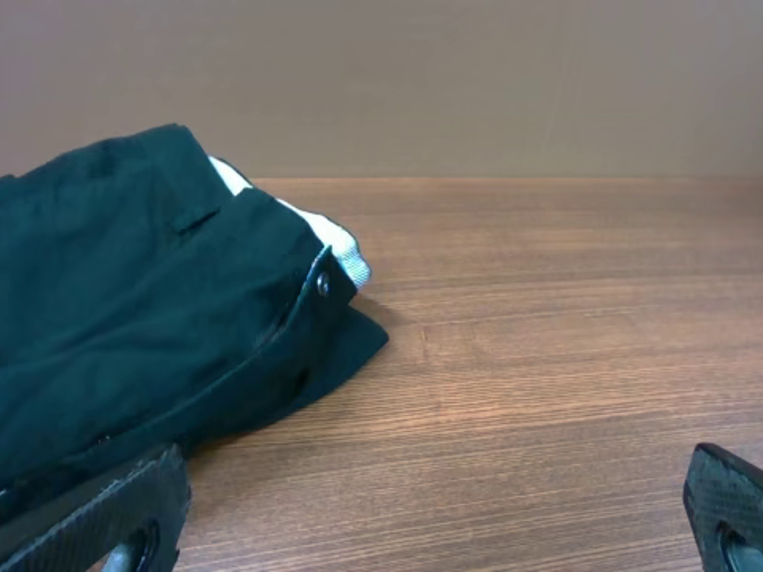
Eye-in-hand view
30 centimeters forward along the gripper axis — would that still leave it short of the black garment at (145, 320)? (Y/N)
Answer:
N
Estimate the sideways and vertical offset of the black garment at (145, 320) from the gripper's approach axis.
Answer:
It's 15 centimeters to the left and 6 centimeters down in the gripper's frame.
